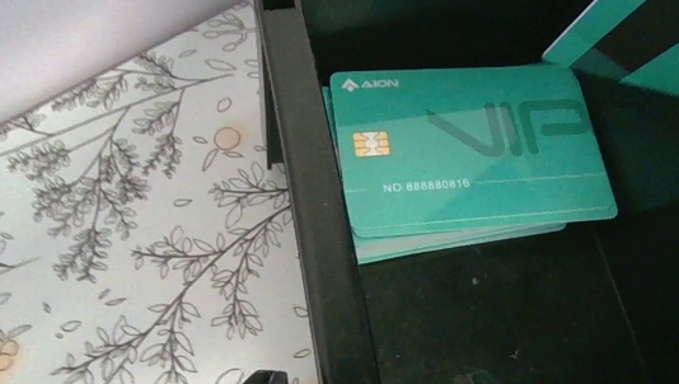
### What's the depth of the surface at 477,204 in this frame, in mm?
168 mm

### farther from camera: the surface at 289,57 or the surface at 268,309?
The surface at 268,309

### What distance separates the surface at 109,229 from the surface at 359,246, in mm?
81 mm

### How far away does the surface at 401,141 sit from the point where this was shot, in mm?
173 mm

